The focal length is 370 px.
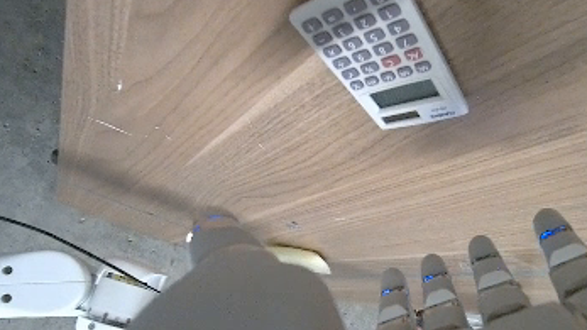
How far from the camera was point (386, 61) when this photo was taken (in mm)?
188

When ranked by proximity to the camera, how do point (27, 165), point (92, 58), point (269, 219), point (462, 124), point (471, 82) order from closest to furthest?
point (471, 82)
point (462, 124)
point (92, 58)
point (269, 219)
point (27, 165)

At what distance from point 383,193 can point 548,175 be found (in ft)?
0.45

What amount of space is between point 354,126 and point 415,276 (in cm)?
38.7

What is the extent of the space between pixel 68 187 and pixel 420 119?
2.061ft

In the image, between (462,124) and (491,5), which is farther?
(462,124)

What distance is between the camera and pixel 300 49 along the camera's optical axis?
212 millimetres

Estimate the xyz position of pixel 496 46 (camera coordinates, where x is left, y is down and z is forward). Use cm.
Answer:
(-9.1, -4.8, 16.5)

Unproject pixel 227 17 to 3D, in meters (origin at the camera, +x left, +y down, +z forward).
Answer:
(0.030, -0.065, 0.211)

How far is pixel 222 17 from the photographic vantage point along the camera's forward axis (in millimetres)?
212

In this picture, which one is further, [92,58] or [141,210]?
[141,210]

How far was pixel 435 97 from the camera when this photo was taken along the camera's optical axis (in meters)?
0.20

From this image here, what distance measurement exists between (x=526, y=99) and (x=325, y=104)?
0.12 meters

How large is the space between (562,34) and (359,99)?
0.10 meters

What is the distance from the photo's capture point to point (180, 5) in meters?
0.22

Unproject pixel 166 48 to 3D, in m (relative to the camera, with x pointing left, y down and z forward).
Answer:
(0.071, -0.060, 0.252)

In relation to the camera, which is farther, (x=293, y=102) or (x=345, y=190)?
(x=345, y=190)

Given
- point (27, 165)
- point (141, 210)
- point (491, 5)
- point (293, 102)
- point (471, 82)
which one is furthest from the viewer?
point (27, 165)

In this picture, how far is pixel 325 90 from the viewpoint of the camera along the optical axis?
9.16 inches

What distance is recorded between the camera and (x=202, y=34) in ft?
0.75

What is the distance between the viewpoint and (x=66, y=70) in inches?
12.50

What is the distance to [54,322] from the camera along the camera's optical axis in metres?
0.76

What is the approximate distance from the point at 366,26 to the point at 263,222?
381 mm
